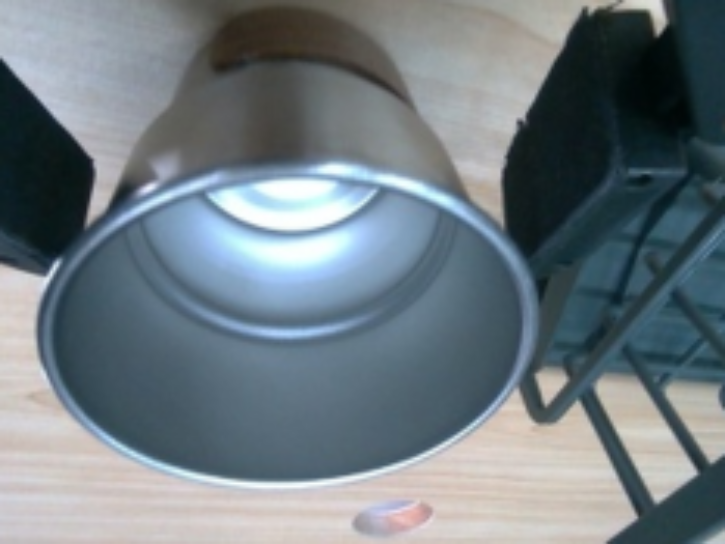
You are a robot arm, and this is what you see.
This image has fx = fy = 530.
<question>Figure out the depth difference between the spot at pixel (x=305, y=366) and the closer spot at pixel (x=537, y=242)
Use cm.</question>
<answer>Close to 4.0 centimetres.</answer>
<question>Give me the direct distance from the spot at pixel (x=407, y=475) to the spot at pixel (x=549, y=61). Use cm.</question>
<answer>Looks like 22.1 centimetres.</answer>
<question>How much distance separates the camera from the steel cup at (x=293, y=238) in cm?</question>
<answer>Estimated at 13.5 centimetres.</answer>
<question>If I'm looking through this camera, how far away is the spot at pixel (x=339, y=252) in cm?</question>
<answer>The camera is 13.3 centimetres from the spot at pixel (x=339, y=252).</answer>
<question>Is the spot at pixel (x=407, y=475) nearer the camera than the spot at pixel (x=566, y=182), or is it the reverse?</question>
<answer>The spot at pixel (x=566, y=182) sits closer.</answer>
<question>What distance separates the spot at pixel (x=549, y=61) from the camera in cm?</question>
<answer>About 14.3 centimetres from the camera.</answer>
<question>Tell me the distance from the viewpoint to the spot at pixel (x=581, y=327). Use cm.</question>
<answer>16.0 centimetres from the camera.</answer>
